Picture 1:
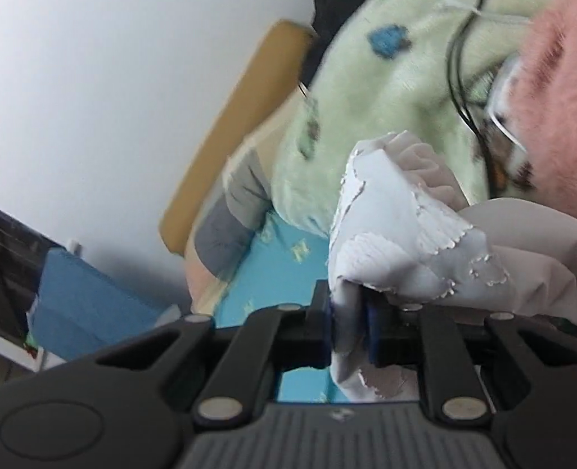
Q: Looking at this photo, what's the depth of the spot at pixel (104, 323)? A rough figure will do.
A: 1.5 m
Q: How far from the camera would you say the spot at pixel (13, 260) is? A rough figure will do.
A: 1.7 m
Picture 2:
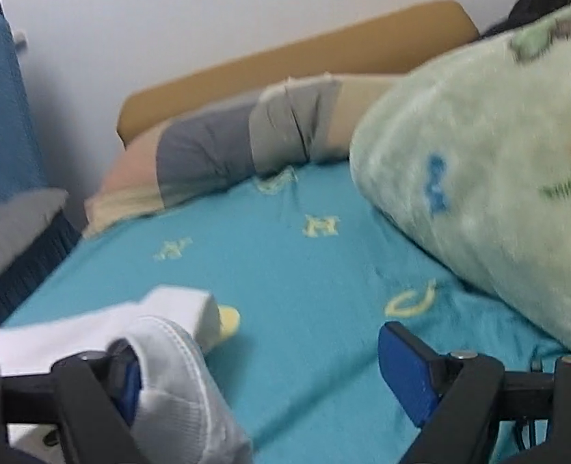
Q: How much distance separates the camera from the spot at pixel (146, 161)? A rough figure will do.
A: 0.8 m
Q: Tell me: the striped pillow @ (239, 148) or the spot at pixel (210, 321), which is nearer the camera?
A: the spot at pixel (210, 321)
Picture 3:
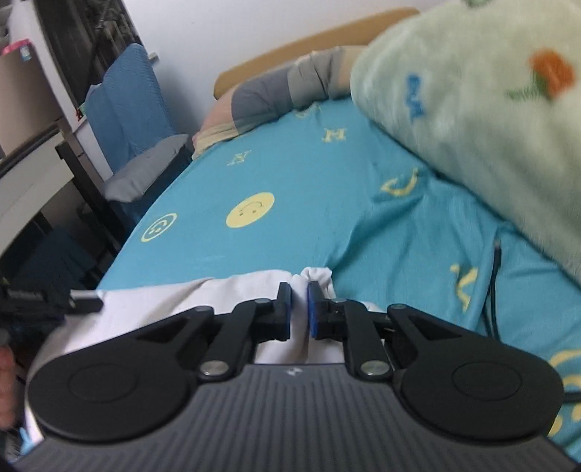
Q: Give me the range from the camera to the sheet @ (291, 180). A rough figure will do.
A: 0.4 m
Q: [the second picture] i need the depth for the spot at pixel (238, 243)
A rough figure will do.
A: 0.6 m
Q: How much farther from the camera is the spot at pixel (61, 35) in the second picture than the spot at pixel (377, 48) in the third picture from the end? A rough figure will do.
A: 0.8 m
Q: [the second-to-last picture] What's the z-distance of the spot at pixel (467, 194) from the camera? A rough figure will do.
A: 0.4 m
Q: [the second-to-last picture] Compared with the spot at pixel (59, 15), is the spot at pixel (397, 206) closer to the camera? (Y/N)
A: Y
